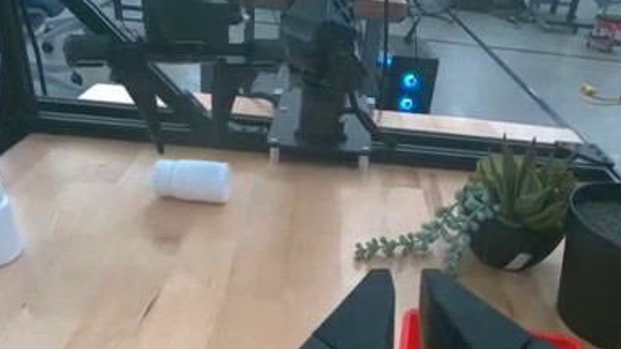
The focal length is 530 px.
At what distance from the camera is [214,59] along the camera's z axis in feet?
1.551

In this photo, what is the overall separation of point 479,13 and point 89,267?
182.25 inches

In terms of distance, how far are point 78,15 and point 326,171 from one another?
1.036 feet

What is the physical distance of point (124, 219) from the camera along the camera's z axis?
508 mm

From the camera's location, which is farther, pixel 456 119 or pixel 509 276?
pixel 456 119

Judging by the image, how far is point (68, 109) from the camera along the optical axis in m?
0.687

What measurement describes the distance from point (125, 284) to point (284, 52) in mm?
242

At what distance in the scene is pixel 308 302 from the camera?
417mm

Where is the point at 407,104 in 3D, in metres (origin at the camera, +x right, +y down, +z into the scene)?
(0.505, -0.356, 2.711)

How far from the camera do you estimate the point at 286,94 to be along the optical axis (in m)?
0.774

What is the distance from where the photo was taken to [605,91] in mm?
3980

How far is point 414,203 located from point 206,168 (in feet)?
0.727

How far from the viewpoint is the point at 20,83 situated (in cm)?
63.8

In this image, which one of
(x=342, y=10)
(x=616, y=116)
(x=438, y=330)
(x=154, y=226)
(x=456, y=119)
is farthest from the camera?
(x=616, y=116)

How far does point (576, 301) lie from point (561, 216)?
0.227 ft

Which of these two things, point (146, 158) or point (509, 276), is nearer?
point (509, 276)

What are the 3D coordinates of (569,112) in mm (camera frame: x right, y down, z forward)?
(1810, -432, 3559)

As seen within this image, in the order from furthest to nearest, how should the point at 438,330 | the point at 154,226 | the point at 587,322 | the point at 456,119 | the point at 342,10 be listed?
the point at 456,119 → the point at 342,10 → the point at 154,226 → the point at 587,322 → the point at 438,330

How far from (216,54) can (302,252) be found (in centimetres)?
18.8

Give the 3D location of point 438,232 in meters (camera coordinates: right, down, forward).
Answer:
(0.121, 0.055, 0.485)

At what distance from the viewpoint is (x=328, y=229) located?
0.515m

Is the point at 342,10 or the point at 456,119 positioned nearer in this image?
the point at 342,10

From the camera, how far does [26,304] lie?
397 millimetres
